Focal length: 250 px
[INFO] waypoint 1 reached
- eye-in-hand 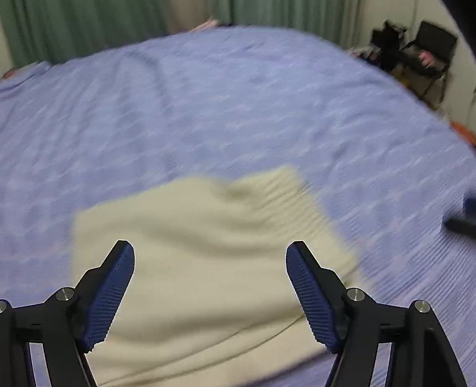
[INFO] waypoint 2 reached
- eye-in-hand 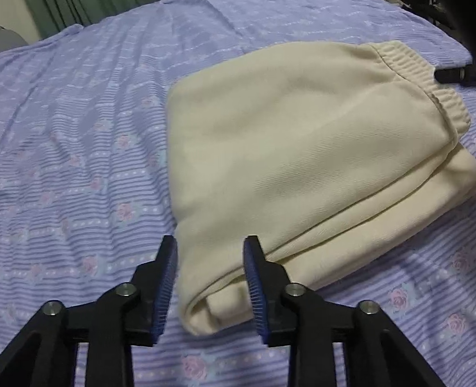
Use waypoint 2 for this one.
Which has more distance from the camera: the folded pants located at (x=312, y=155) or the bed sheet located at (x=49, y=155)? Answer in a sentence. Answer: As for the bed sheet located at (x=49, y=155) and the folded pants located at (x=312, y=155), the farther away is the bed sheet.
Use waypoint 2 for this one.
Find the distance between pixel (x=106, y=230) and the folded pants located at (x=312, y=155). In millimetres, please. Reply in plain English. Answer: Straight-line distance, pixel (x=106, y=230) to the folded pants located at (x=312, y=155): 203 millimeters.
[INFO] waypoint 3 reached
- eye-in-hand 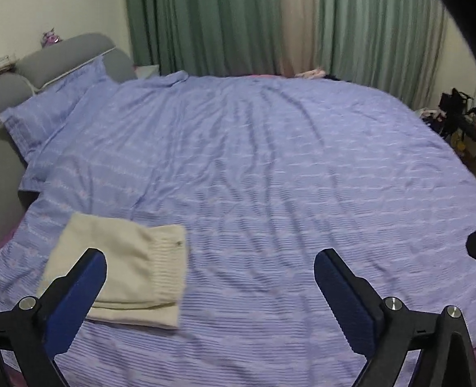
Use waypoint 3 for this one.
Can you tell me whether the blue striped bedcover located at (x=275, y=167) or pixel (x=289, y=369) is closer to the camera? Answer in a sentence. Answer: Looking at the blue striped bedcover located at (x=275, y=167) and pixel (x=289, y=369), what sits nearer the lens is pixel (x=289, y=369).
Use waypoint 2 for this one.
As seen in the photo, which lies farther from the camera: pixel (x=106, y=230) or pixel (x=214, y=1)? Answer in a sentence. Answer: Of the two, pixel (x=106, y=230) and pixel (x=214, y=1), the farther is pixel (x=214, y=1).
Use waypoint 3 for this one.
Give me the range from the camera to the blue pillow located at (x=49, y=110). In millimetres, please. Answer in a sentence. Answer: Along the camera's viewing axis, the blue pillow located at (x=49, y=110) is 701 millimeters out.
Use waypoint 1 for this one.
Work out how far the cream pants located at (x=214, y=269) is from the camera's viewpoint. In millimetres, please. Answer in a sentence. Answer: Along the camera's viewing axis, the cream pants located at (x=214, y=269) are 251 millimeters out.
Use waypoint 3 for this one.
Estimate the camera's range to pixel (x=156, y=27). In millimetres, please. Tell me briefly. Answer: The range from the camera to pixel (x=156, y=27) is 1865 millimeters.
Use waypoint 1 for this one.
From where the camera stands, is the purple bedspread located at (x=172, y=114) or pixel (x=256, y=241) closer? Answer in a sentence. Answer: Between the purple bedspread located at (x=172, y=114) and pixel (x=256, y=241), the one that comes first in depth is pixel (x=256, y=241).
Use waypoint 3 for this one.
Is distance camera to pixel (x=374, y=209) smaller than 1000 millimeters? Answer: Yes.
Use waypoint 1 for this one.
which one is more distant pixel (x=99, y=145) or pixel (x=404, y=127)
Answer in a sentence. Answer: Between pixel (x=99, y=145) and pixel (x=404, y=127), the greater distance from the camera belongs to pixel (x=404, y=127).
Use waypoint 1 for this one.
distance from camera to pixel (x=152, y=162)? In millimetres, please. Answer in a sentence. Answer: From where the picture was taken, pixel (x=152, y=162) is about 413 millimeters away.
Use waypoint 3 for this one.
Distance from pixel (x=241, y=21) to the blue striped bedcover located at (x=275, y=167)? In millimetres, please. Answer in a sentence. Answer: From the blue striped bedcover located at (x=275, y=167) to pixel (x=241, y=21) it is 1840 millimeters.
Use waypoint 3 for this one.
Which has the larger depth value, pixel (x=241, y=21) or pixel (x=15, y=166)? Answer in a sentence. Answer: From the camera's viewpoint, the farther of pixel (x=241, y=21) and pixel (x=15, y=166) is pixel (x=241, y=21).
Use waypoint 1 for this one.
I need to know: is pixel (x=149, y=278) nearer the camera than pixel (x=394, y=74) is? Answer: Yes.
